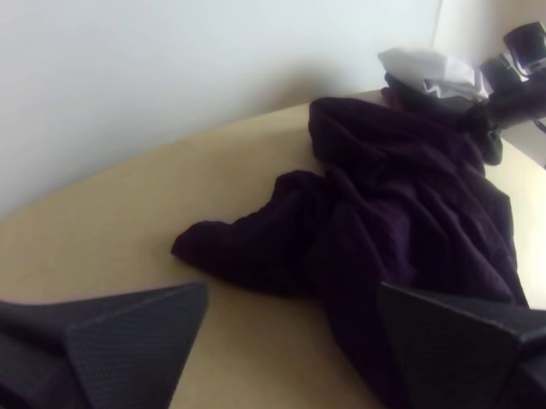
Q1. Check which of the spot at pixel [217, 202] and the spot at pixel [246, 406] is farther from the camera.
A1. the spot at pixel [217, 202]

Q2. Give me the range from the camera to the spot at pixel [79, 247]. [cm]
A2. 30.1 cm

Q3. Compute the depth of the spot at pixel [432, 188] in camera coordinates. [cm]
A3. 25.7 cm

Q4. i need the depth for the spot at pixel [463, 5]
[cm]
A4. 76.3 cm

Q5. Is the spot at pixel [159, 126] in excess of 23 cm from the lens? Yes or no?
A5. yes

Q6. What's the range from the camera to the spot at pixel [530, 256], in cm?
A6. 28.3 cm

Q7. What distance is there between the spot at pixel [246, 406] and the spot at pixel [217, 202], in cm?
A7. 23.4 cm

